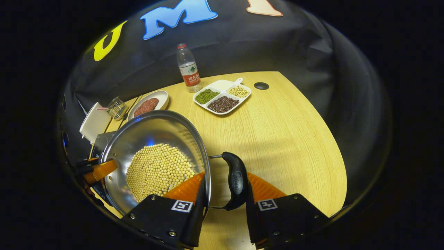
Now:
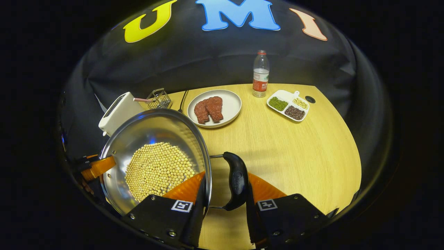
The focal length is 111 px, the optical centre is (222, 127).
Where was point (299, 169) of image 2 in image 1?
hidden
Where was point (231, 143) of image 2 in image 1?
hidden
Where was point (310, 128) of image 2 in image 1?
[241, 123]
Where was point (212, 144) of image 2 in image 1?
hidden
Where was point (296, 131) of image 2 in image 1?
[216, 128]
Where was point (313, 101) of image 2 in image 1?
[266, 87]
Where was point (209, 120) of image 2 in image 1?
hidden
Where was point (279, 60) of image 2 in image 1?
[219, 48]
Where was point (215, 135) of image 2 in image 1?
hidden
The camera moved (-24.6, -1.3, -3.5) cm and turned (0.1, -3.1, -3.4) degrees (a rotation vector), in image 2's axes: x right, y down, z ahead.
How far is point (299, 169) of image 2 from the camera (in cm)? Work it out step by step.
Same point in image 1: hidden, so can't triangulate
Depth ≈ 23.5 cm
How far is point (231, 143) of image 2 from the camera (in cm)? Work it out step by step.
Same point in image 1: hidden, so can't triangulate
Depth ≈ 33.6 cm
